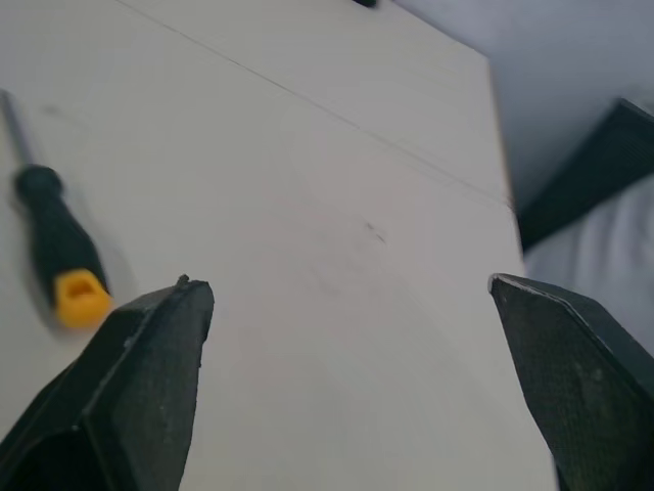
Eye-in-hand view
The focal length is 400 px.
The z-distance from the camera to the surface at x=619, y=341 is 63mm.
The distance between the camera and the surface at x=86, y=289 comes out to 158mm.
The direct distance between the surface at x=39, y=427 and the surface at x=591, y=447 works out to 84mm.
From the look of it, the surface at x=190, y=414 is 81mm from the camera.
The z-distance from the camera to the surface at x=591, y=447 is 64mm.
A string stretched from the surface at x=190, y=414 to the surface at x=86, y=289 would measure 103mm.
